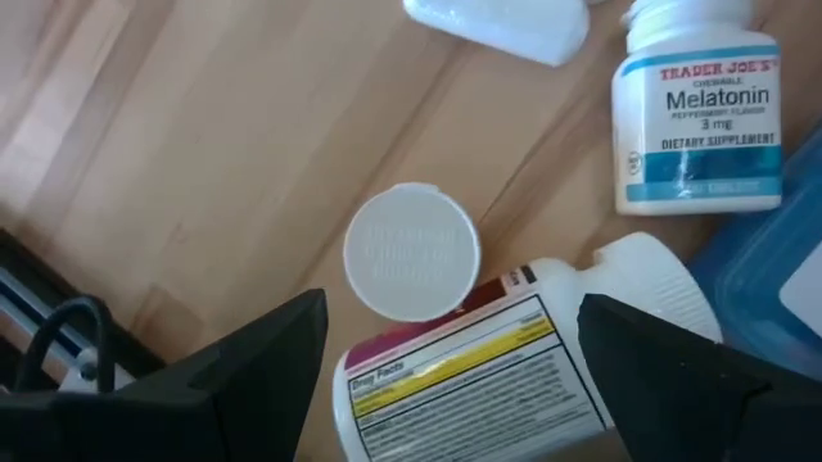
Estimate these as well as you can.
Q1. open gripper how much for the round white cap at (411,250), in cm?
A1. Approximately 4.5 centimetres.

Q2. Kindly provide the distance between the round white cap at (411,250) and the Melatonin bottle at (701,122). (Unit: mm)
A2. 111 millimetres or so.

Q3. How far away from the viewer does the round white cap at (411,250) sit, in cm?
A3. Roughly 13.7 centimetres from the viewpoint.

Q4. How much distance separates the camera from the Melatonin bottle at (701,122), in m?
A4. It's about 0.143 metres away.

